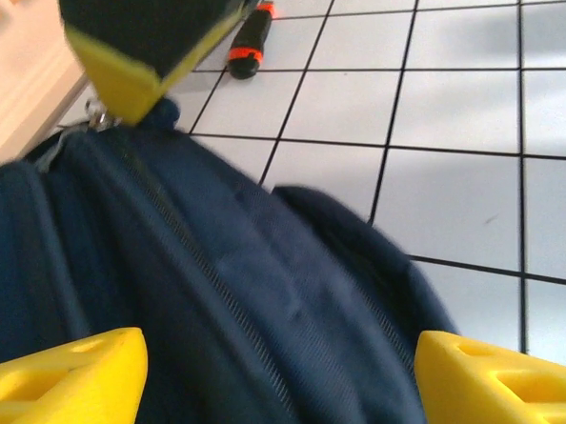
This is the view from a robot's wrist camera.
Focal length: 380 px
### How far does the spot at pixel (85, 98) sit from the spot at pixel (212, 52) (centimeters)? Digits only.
17.7

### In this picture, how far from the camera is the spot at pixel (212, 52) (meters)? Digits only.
0.465

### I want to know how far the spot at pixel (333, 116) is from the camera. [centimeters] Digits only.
35.8

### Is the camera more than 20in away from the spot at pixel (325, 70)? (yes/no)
No.

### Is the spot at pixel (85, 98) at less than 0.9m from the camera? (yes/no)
Yes.

